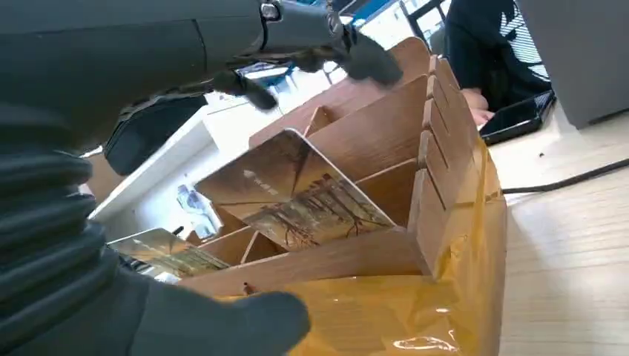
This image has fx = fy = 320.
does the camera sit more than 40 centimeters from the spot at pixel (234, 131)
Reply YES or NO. YES.
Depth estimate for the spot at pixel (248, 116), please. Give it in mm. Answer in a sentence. The spot at pixel (248, 116) has a depth from the camera of 607 millimeters.
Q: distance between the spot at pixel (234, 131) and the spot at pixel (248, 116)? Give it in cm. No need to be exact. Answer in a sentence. Going straight from the spot at pixel (234, 131) to the spot at pixel (248, 116) covers 5 centimeters.
